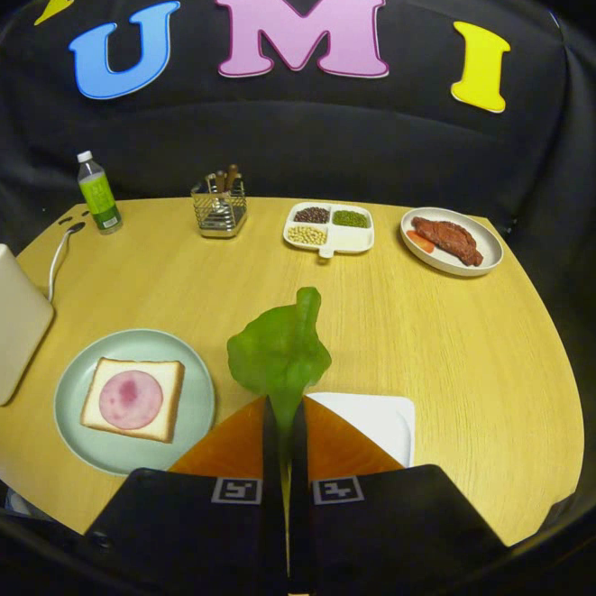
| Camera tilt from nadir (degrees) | 43 |
